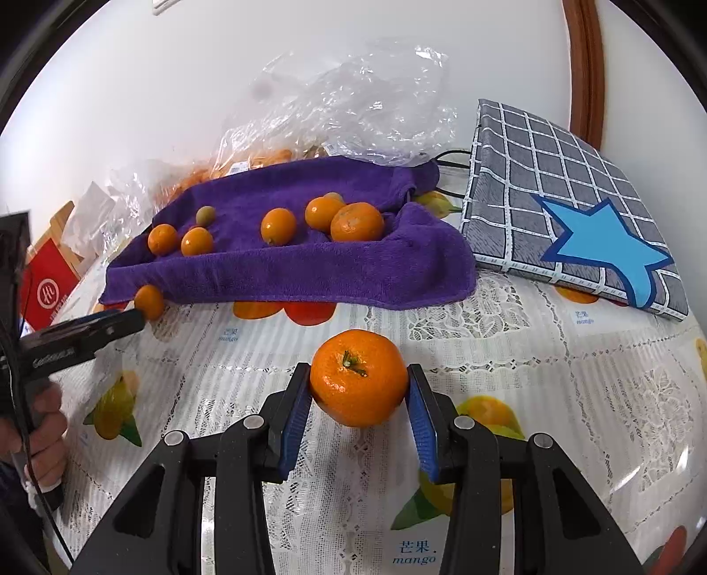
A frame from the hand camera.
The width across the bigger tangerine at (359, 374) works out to 1.5 inches.
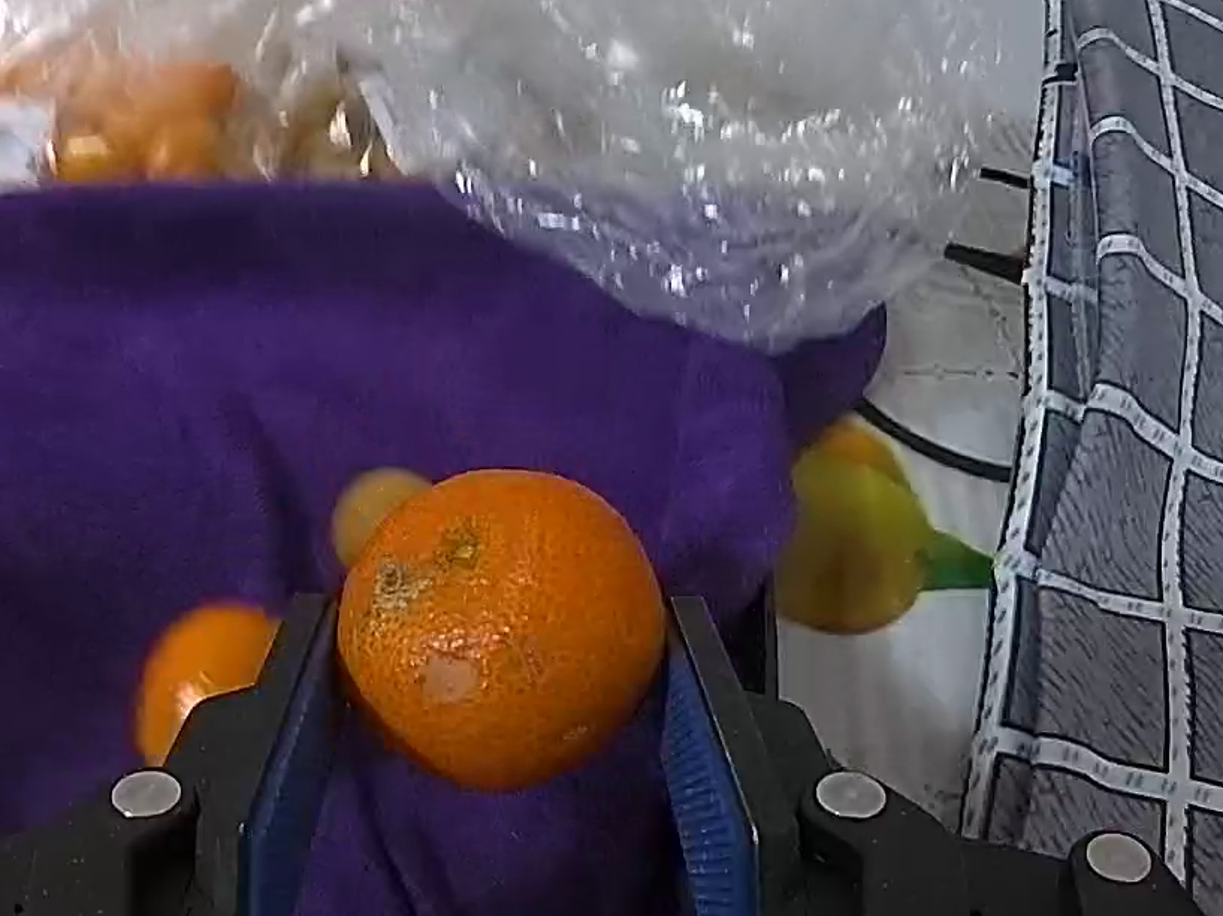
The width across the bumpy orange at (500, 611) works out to 1.5 inches.
